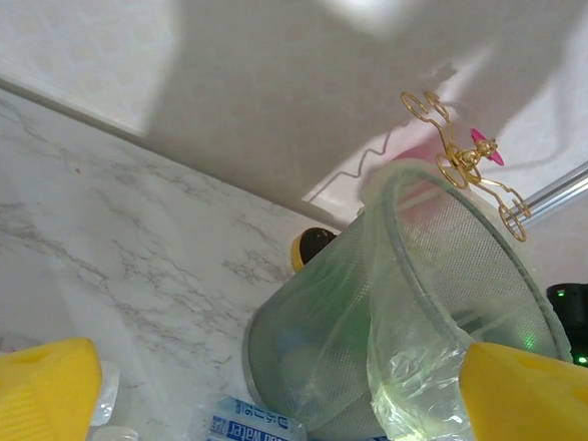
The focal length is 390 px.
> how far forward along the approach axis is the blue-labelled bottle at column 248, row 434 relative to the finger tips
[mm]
about 179 millimetres
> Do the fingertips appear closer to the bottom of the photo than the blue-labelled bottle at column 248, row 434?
no
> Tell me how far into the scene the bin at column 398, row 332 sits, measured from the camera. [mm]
about 311 millimetres
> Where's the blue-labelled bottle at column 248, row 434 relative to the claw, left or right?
left
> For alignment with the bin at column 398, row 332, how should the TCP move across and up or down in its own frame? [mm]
right 93 millimetres and down 145 millimetres
